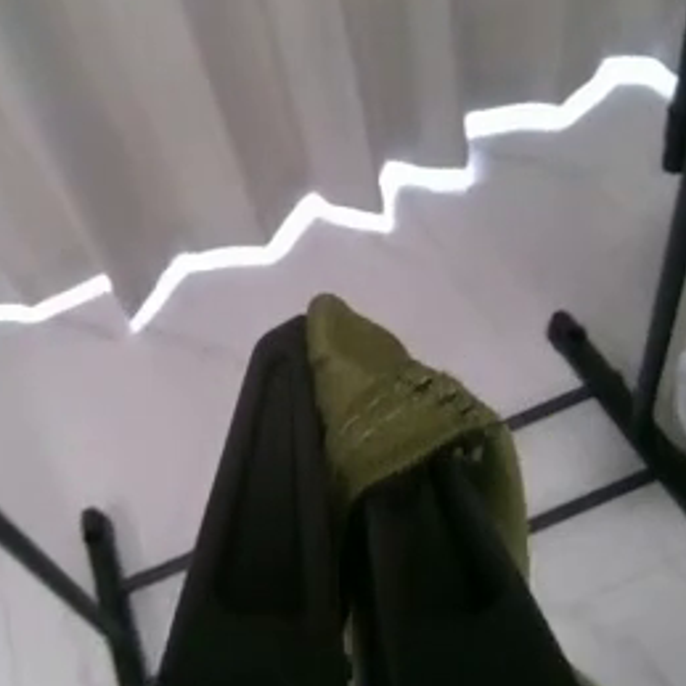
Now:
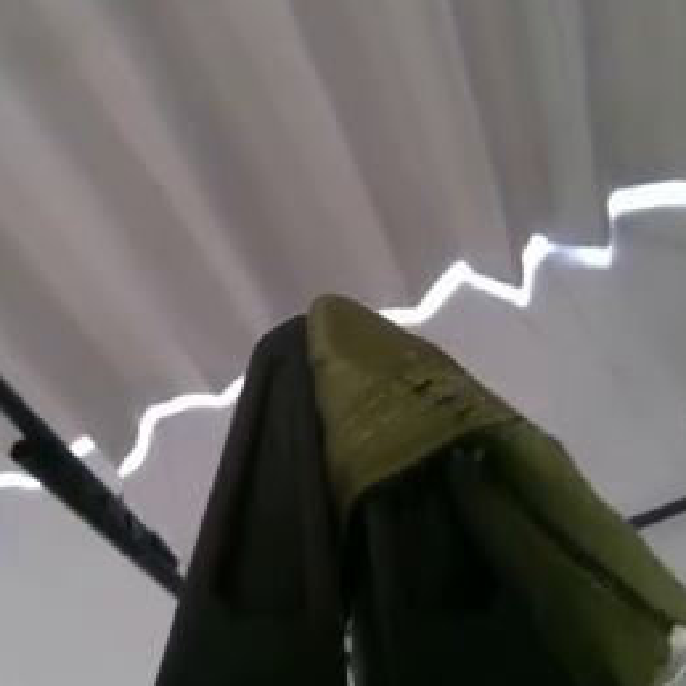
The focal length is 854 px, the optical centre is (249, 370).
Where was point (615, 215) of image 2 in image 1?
[472, 138]
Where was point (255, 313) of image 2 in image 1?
[80, 216]
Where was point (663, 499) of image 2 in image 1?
[518, 411]
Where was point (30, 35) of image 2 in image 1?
out of view
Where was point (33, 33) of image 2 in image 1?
out of view
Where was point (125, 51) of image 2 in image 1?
out of view
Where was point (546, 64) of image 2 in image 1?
out of view
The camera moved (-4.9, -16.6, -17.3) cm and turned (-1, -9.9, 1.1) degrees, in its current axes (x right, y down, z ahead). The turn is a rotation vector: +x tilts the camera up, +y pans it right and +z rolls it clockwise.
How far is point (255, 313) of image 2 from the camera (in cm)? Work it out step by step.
Same point in image 1: (80, 216)
Lens distortion: small
Without the rotation = (80, 216) rotated by (1, 9.9, -1.1) degrees = (226, 205)
Parallax in y = 205 - 313 = -108 px
Pixels from centre = 205 - 370 = -165 px
Depth = (focal length × move down - pixels from centre × move ahead) / parallax = (854 × (-16.6) - (-165) × (-17.3)) / (-108) = (-14176.4 - 2854.5) / (-108) = -17030.9 / (-108) = 157.7 cm
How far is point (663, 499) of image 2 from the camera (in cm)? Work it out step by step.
Same point in image 1: (518, 411)
Lens distortion: small
Without the rotation = (518, 411) rotated by (1, 9.9, -1.1) degrees = (692, 391)
Parallax in y = 391 - 499 = -108 px
Pixels from centre = 391 - 370 = 21 px
Depth = (focal length × move down - pixels from centre × move ahead) / parallax = (854 × (-16.6) - 21 × (-17.3)) / (-108) = (-14176.4 - (-363.3)) / (-108) = -13813.1 / (-108) = 127.9 cm
